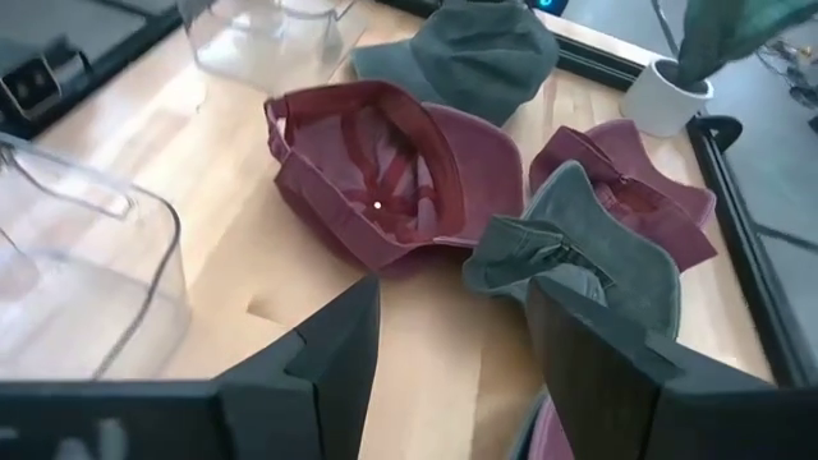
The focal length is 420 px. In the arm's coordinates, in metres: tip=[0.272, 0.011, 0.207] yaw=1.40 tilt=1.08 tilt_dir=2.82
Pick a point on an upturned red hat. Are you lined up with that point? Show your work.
Upturned red hat: pixel (390, 173)
Where the gripper would land if it went straight down: below the picture
Error right in the picture ≈ 0.026 m
Error up in the picture ≈ 0.258 m
Picture right, in the arm's axes = (cos(yaw), sin(yaw)) = (cos(1.40), sin(1.40)) = (0.170, 0.985)
Picture up, in the arm's axes = (-sin(yaw), cos(yaw)) = (-0.985, 0.170)
Move = error right * picture right + error up * picture up = 0.026 * (0.170, 0.985) + 0.258 * (-0.985, 0.170) = (-0.250, 0.069) m
Target = tip + move = (0.272, 0.011) + (-0.250, 0.069) = (0.022, 0.080) m
Length of the move = sqrt((-0.250)^2 + 0.069^2) = 0.259 m
Lined up (within 0.02 m)? 0.259 >= 0.02, so no
